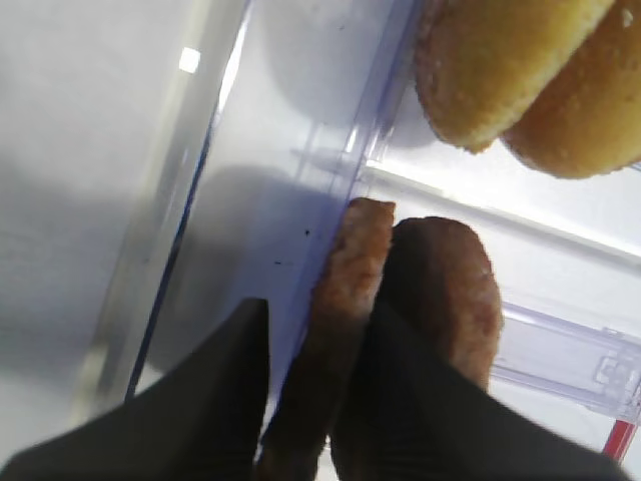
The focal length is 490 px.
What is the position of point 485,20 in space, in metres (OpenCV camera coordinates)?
(0.035, -0.045, 0.107)

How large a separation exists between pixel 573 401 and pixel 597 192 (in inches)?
3.88

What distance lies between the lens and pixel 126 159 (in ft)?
0.59

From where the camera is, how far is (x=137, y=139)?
0.18 m

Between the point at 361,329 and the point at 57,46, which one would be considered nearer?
the point at 361,329

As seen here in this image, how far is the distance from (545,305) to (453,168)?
0.08 meters

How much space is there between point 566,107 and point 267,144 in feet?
0.35

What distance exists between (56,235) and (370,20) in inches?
5.59

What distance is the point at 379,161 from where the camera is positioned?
19.8 centimetres

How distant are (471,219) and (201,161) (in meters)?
0.11

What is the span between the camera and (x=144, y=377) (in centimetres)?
19.9

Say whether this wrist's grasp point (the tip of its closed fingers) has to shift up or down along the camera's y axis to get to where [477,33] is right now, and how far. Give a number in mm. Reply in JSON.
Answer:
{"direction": "up", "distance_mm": 68}

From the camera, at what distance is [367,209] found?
12.6cm

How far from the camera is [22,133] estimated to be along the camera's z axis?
0.17 m

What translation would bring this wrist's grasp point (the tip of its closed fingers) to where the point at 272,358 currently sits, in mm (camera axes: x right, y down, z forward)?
(-21, 31, 84)

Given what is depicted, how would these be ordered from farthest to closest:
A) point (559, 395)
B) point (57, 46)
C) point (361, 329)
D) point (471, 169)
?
point (559, 395) > point (471, 169) > point (57, 46) > point (361, 329)

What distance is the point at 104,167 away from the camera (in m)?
0.18

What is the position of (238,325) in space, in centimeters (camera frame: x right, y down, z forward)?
(-1.7, 2.0, 10.0)

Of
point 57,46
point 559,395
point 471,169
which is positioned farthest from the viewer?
point 559,395

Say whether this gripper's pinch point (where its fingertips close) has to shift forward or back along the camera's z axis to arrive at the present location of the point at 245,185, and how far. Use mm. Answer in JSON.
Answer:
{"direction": "forward", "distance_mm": 69}

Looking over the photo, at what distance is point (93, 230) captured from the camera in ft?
0.60

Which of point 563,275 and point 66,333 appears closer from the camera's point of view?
point 66,333

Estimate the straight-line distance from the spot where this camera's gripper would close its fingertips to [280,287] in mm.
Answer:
81

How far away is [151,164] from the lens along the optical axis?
0.18 meters

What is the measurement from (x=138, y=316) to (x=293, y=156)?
8.8 cm

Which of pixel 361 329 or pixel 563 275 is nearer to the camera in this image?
pixel 361 329

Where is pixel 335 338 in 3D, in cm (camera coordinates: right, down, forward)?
(0.3, 2.5, 10.8)
